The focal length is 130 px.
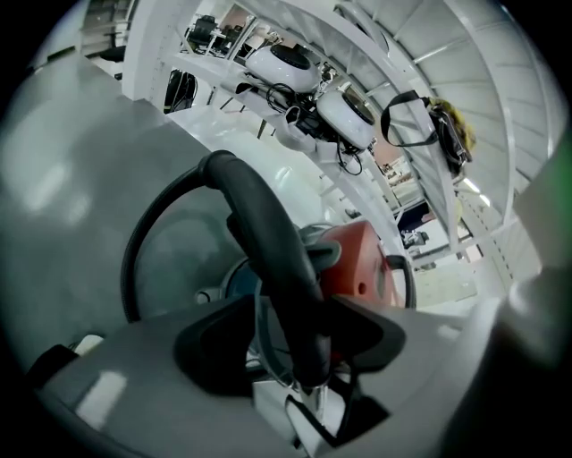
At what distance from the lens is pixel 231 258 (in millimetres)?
460

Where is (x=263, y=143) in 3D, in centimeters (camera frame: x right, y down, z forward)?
(-24.2, -80.7, 113.1)

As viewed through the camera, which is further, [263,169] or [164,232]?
[263,169]

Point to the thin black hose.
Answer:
(130, 257)

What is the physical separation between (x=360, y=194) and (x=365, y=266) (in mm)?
534

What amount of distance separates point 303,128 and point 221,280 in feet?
2.05

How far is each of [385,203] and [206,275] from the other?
1362 mm

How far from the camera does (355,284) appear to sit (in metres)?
0.11

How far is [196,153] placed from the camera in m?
0.51

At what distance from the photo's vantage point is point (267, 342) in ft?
0.47

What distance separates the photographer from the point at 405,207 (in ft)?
3.46

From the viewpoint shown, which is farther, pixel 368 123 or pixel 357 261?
pixel 368 123

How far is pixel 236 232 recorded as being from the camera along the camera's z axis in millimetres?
138

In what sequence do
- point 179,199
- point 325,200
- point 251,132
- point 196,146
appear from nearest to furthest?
point 179,199 → point 196,146 → point 251,132 → point 325,200

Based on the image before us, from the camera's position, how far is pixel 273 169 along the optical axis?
41.30 inches

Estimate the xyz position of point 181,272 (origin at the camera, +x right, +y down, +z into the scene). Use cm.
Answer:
(-33.3, 13.4, 34.4)

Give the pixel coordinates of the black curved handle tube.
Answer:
(269, 242)

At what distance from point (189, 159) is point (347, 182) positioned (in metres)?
0.69

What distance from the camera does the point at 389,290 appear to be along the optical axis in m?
0.17
